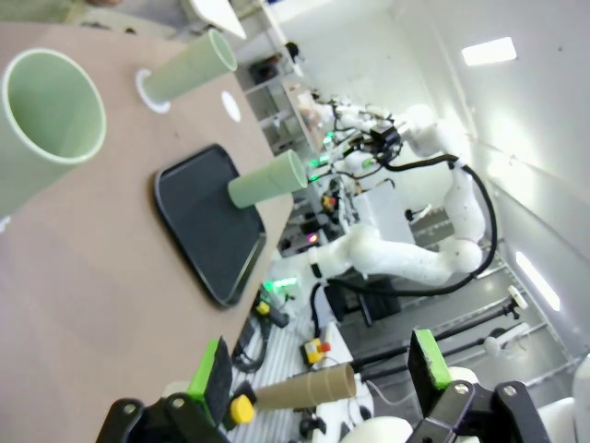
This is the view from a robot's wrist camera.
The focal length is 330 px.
the spot at (160, 104) camera range: 580 millimeters
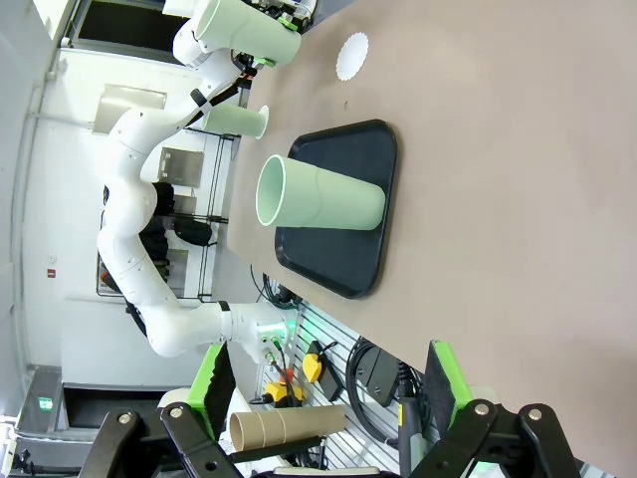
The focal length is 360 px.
the spot at (551, 146) camera range: 281 millimeters
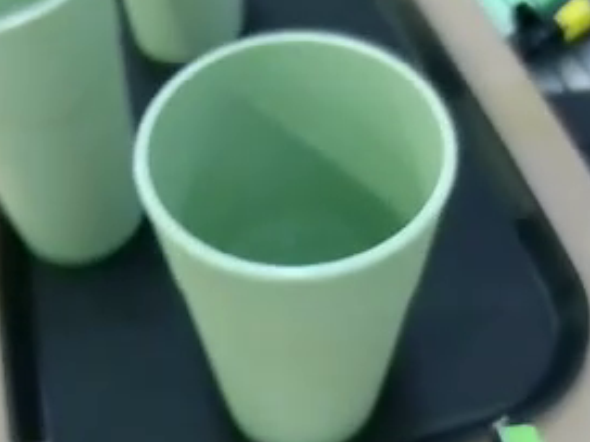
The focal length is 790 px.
the spot at (22, 256) camera range: 379 millimeters
